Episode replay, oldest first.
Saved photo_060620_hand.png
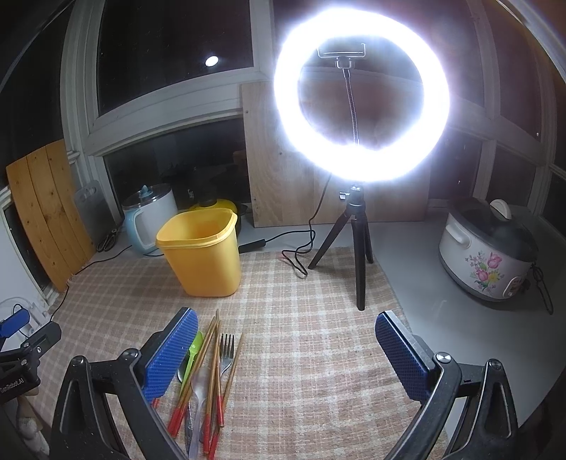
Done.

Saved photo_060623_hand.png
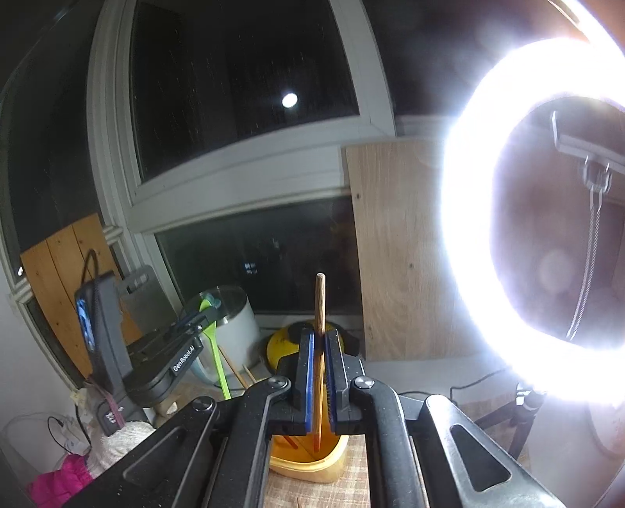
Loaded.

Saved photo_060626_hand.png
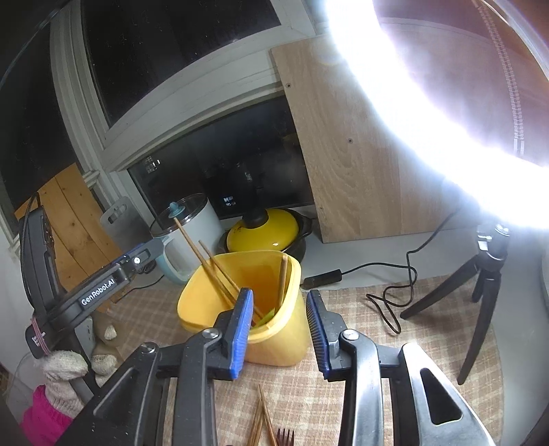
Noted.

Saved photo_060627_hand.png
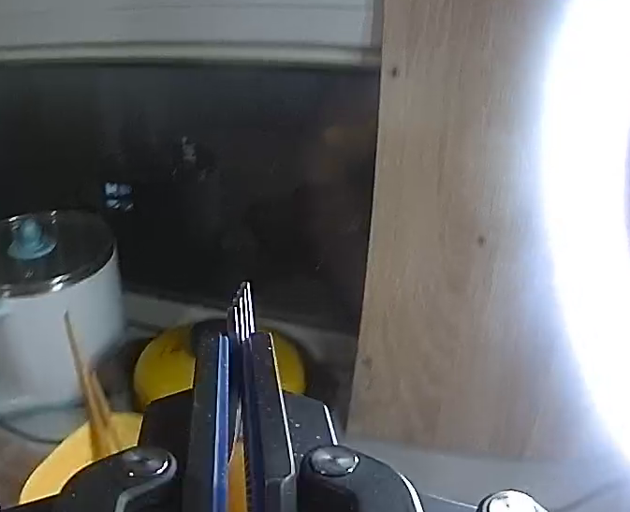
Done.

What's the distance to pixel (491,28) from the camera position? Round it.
about 39 centimeters

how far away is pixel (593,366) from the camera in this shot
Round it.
about 22 centimeters

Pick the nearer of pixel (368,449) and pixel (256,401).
pixel (256,401)

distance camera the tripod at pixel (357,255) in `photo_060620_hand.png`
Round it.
about 35 centimeters

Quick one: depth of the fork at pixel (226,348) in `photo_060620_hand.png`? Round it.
about 31 centimeters

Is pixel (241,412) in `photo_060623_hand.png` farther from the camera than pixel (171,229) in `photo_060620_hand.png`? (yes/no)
no

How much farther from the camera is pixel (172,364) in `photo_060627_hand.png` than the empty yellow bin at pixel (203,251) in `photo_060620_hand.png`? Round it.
13 centimeters

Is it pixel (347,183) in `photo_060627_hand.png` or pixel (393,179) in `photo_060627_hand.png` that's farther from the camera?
pixel (347,183) in `photo_060627_hand.png`

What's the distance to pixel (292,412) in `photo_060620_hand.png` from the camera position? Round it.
about 23 centimeters

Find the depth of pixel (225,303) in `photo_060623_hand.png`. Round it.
about 49 centimeters

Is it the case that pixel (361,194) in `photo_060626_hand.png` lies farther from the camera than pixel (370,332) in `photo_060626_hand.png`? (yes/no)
yes

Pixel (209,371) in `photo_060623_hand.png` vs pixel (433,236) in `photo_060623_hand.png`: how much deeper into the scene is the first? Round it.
about 8 centimeters

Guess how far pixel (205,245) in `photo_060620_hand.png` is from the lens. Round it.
about 32 centimeters

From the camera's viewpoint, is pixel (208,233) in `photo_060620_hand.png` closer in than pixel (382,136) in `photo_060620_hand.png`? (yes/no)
yes

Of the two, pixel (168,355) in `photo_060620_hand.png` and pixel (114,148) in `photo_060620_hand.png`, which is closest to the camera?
pixel (168,355) in `photo_060620_hand.png`

